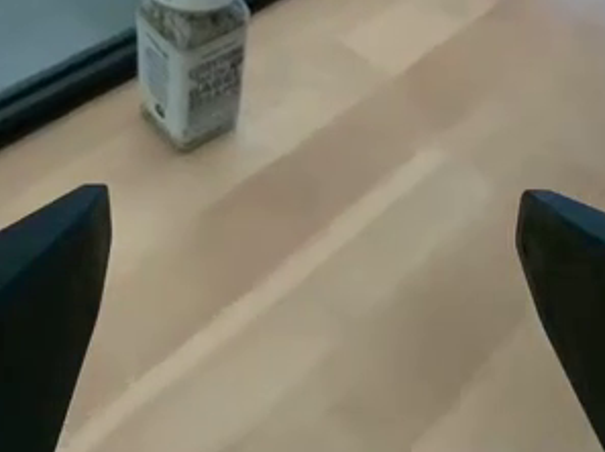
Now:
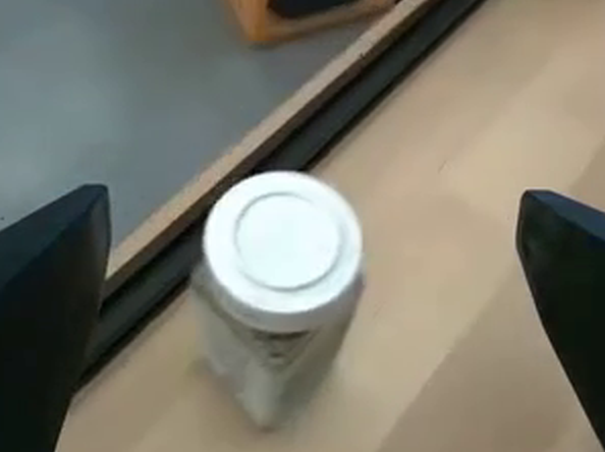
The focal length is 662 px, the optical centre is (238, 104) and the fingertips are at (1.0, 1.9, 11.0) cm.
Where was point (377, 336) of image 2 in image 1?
[273, 114]
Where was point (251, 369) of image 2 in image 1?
[169, 65]
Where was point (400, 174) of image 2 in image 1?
[306, 28]
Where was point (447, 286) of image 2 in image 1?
[327, 93]
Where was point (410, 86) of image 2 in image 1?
out of view
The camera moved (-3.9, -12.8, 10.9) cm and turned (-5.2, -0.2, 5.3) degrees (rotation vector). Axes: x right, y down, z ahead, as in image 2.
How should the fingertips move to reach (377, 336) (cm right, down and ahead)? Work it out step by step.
In image 1: (273, 114)
Lens distortion: small
Without the rotation = (273, 114) rotated by (5.2, 0.2, -5.3) degrees = (273, 51)
Disparity in y = 51 - 336 = -285 px
Pixels from centre = 51 - 104 = -53 px
Depth = (focal length * move down - pixels from centre * move ahead) / disparity = (662 * (-12.8) - (-53) * 10.9) / (-285) = (-8473.6 - (-577.7)) / (-285) = -7895.9 / (-285) = 27.7 cm
Right of the camera = (x - centre x) * depth / focal length = (377 - 238) * 27.7 / 662 = 5.8 cm
Down from the camera = (y - centre y) * depth / focal length = (336 - 104) * 27.7 / 662 = 9.7 cm
From the fingertips = (right, down, depth) - fingertips = (5.8, 9.7, 27.7) - (1.0, 1.9, 11.0) = (4.8, 7.8, 16.7) cm
Is that point where the fingertips would close? no
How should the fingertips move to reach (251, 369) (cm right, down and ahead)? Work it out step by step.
In image 1: (169, 65)
Lens distortion: small
Without the rotation = (169, 65) rotated by (5.2, 0.2, -5.3) degrees = (165, 11)
Disparity in y = 11 - 369 = -358 px
Pixels from centre = 11 - 104 = -93 px
Depth = (focal length * move down - pixels from centre * move ahead) / disparity = (662 * (-12.8) - (-93) * 10.9) / (-358) = (-8473.6 - (-1013.7)) / (-358) = -7459.9 / (-358) = 20.8 cm
Right of the camera = (x - centre x) * depth / focal length = (251 - 238) * 20.8 / 662 = 0.4 cm
Down from the camera = (y - centre y) * depth / focal length = (369 - 104) * 20.8 / 662 = 8.3 cm
From the fingertips = (right, down, depth) - fingertips = (0.4, 8.3, 20.8) - (1.0, 1.9, 11.0) = (-0.6, 6.4, 9.8) cm
Is that point where the fingertips would close? no
